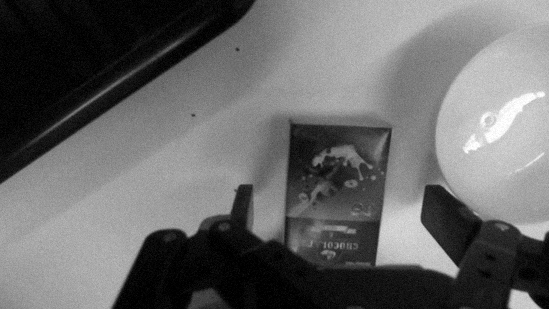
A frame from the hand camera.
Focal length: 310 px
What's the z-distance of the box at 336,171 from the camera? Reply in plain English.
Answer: The box at 336,171 has a depth from the camera of 0.144 m.
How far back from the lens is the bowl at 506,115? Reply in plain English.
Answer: The distance from the camera to the bowl at 506,115 is 0.151 m.
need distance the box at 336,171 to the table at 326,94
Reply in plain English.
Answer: Between the box at 336,171 and the table at 326,94, the distance is 0.041 m.
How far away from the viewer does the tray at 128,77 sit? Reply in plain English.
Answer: The photo places the tray at 128,77 at a depth of 0.135 m.
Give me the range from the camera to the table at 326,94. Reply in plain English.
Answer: Seen from the camera, the table at 326,94 lies at a depth of 0.159 m.
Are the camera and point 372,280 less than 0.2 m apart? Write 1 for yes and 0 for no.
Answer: 1
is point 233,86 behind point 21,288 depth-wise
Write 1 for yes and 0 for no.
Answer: 0
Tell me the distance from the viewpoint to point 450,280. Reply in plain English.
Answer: Point 450,280 lies at roughly 0.086 m from the camera.
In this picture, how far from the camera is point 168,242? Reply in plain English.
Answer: The camera sees point 168,242 at a depth of 0.105 m.
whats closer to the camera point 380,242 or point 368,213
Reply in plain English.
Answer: From the camera's viewpoint, the closer of point 380,242 and point 368,213 is point 368,213.
